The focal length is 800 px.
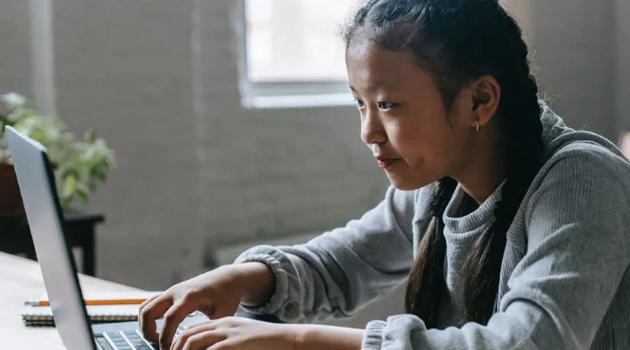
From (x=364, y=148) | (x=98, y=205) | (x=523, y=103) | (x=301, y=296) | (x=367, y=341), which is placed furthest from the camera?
(x=364, y=148)

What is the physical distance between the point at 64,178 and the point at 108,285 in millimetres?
809

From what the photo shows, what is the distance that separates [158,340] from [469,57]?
1.60 ft

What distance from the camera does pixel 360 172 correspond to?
300cm

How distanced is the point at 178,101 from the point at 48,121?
524 mm

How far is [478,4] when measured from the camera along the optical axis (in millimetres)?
887

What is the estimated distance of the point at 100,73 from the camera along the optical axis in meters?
2.29

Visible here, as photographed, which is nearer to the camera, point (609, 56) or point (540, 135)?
point (540, 135)

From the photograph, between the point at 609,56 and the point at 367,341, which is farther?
the point at 609,56

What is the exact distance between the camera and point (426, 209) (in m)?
1.10

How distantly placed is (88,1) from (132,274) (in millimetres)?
824

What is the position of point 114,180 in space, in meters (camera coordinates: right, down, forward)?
(-0.60, 0.02, 2.37)

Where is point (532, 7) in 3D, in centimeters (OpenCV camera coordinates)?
(83, -64, 306)

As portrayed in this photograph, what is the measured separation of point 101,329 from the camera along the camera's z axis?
1.00 meters

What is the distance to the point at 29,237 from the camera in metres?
1.97

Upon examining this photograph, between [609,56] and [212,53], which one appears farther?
[609,56]

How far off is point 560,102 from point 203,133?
1.50 m

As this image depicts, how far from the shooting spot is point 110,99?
232cm

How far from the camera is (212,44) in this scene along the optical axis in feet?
8.22

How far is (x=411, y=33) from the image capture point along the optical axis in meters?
0.86

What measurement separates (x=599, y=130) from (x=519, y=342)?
281 cm

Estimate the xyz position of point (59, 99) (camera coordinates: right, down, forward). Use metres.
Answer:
(-0.71, -0.21, 2.23)

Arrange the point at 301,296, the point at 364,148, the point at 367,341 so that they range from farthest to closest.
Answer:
the point at 364,148
the point at 301,296
the point at 367,341
